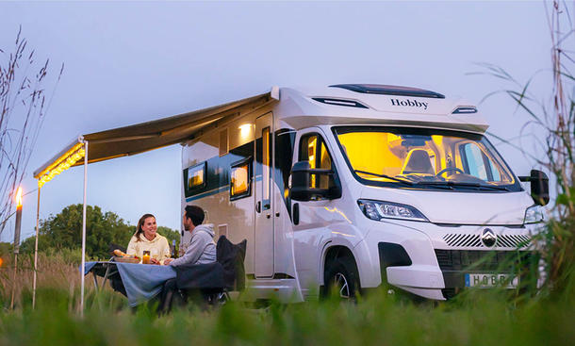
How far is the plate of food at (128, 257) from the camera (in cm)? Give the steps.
Opposite edges: (112, 251), (141, 262)
Physical size ≈ 36.7 cm
Size in pixels = √((141 − 112)² + (262 − 251)²) = 31 px
Focal length ≈ 690 px
Depth = focal length × physical size / size in pixels = 690 × 36.7 / 31 = 816.9 cm
